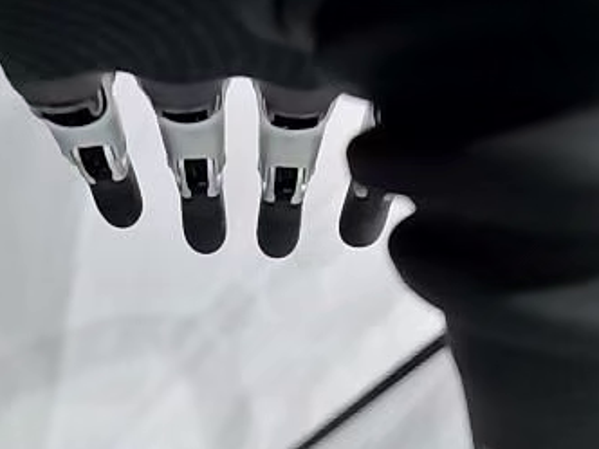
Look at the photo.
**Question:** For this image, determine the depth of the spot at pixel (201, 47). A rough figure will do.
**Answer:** About 81mm.

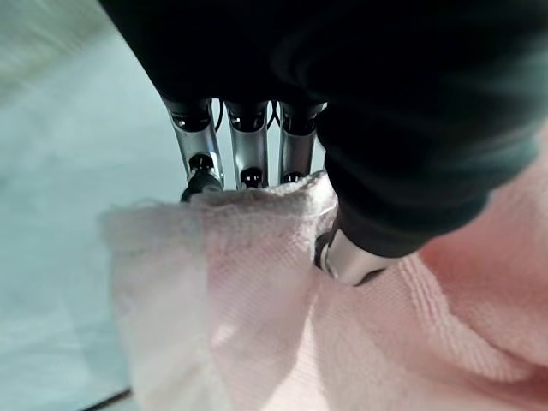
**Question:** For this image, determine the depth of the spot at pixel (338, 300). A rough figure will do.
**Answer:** About 182mm.

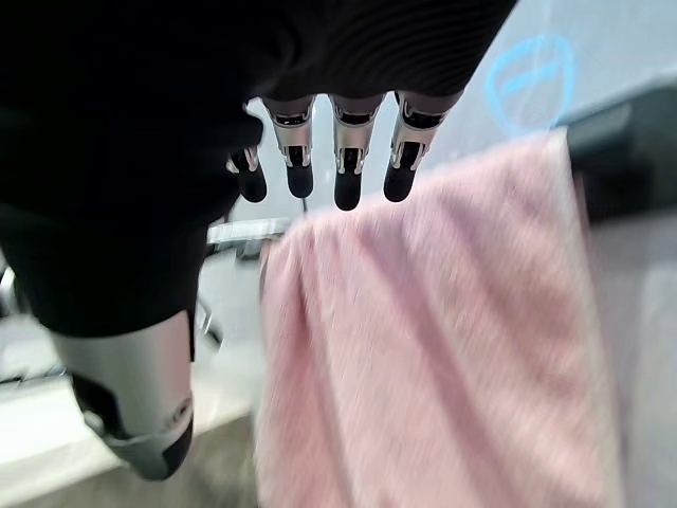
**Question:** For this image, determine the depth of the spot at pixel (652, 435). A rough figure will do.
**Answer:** About 169mm.

